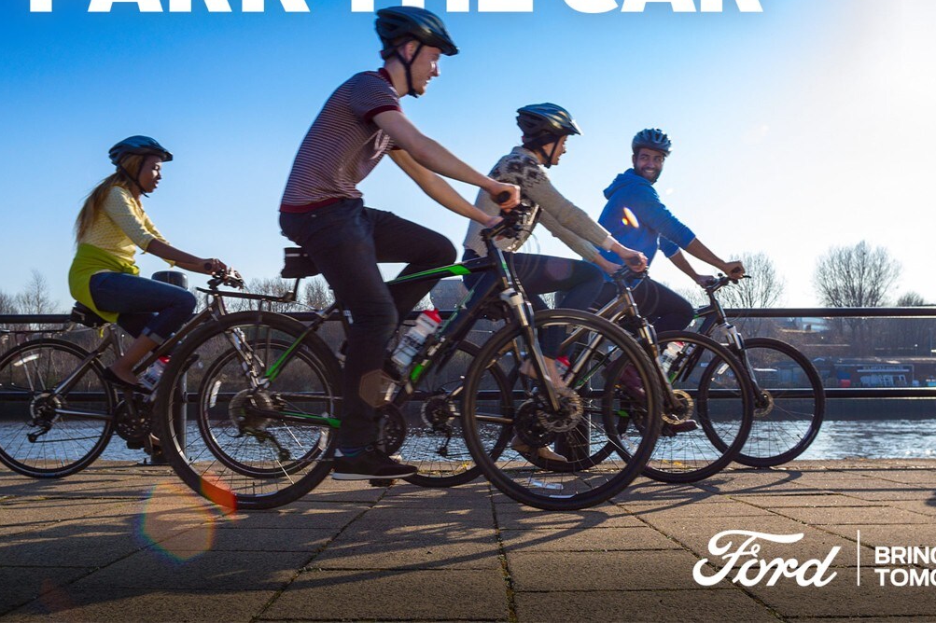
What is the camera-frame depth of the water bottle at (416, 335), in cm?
377.7
